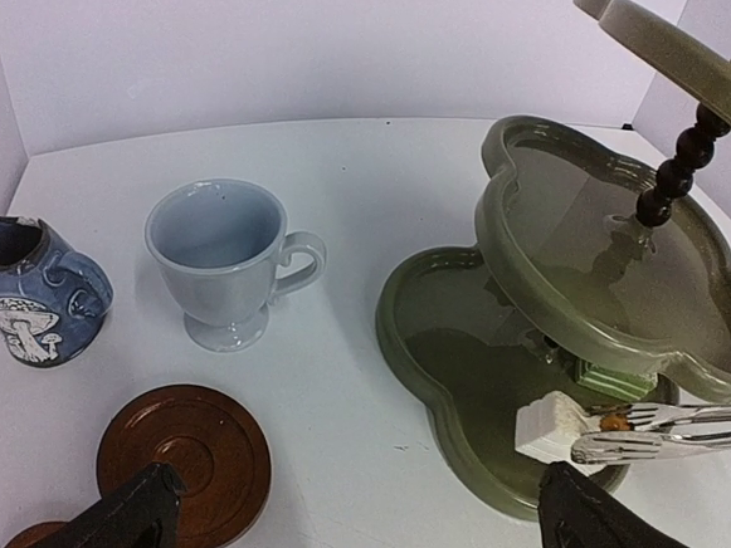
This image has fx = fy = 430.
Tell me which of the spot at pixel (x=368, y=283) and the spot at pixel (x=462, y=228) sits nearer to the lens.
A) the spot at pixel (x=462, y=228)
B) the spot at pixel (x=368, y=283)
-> B) the spot at pixel (x=368, y=283)
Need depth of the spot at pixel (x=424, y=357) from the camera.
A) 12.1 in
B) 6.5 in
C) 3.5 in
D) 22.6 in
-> A) 12.1 in
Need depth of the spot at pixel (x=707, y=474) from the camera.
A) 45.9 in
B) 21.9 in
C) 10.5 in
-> C) 10.5 in
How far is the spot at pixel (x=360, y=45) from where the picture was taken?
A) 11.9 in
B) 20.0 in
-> B) 20.0 in
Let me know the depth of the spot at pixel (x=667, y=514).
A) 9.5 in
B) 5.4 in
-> A) 9.5 in
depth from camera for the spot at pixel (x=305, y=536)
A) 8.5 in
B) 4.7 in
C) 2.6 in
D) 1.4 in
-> A) 8.5 in
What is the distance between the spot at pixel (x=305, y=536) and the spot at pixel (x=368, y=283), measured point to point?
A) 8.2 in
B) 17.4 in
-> A) 8.2 in
